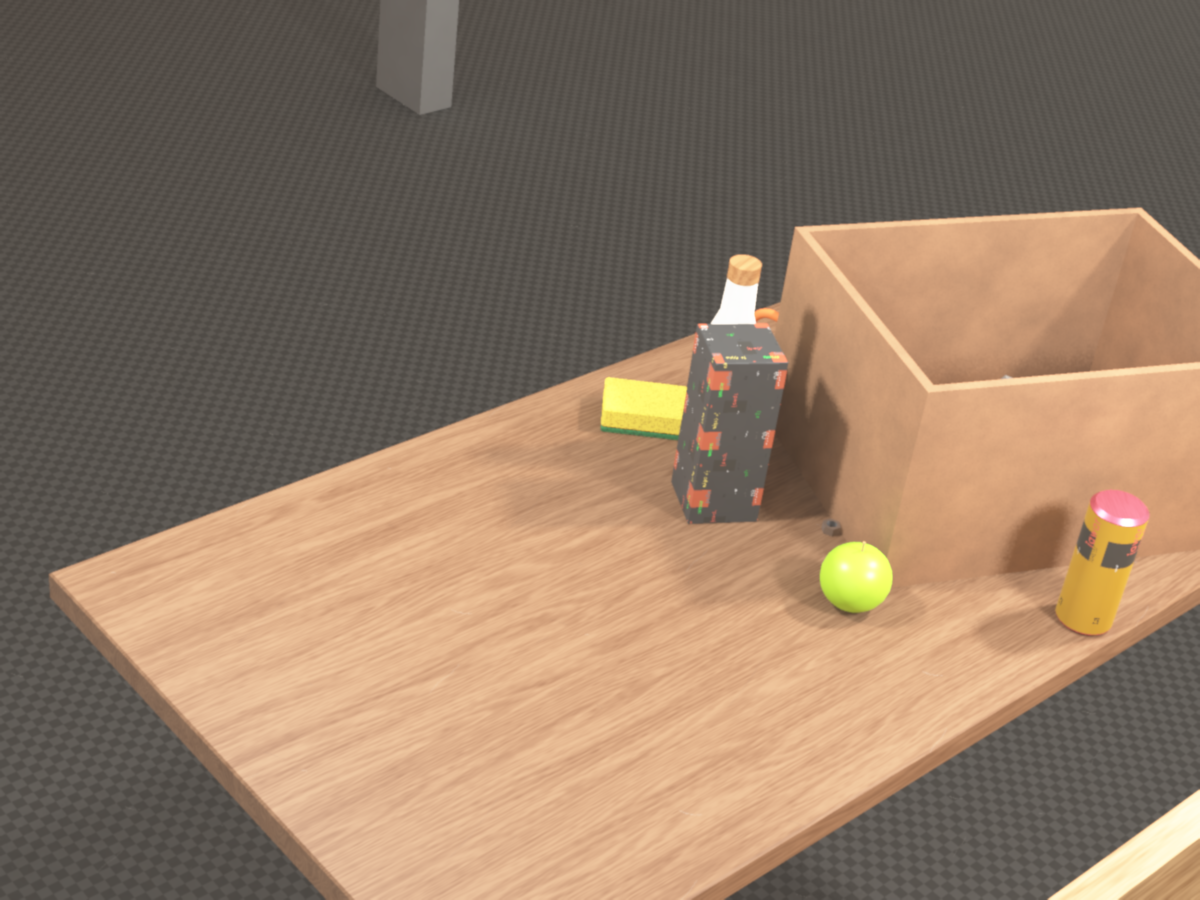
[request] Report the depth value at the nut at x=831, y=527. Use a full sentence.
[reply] As far as I can tell, the nut at x=831, y=527 is 6 feet from the camera.
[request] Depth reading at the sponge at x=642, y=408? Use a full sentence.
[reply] The sponge at x=642, y=408 sits 6 feet from the camera.
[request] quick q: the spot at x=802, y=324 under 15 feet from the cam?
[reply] yes
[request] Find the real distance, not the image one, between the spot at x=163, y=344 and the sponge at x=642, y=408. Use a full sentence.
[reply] The estimated distance from the sponge at x=642, y=408 to the spot at x=163, y=344 is 6 feet.
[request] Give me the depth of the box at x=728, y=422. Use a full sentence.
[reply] The z-distance from the camera to the box at x=728, y=422 is 6 feet.
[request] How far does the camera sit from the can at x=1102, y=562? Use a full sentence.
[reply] Looking through the camera, the can at x=1102, y=562 is about 6 feet away.
